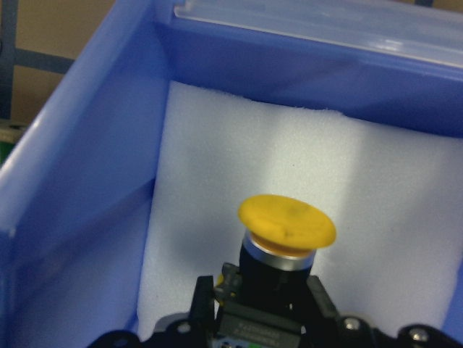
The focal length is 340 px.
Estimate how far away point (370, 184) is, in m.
0.18
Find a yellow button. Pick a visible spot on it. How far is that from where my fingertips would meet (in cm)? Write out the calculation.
Where the fingertips would meet: pixel (257, 295), depth ≈ 16.0 cm
Yellow button: pixel (283, 224), depth ≈ 13.9 cm
Ahead = object depth − fingertip depth = 13.9 − 16.0 = -2.1 cm
Right of the fingertips ≈ 0.9 cm
Down from the fingertips ≈ -3.7 cm
Distance = √(ahead² + right² + down²) = √((-2.1)² + 0.9² + (-3.7)²) = 4.3 cm
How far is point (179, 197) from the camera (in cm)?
18.4
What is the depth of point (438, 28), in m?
0.14
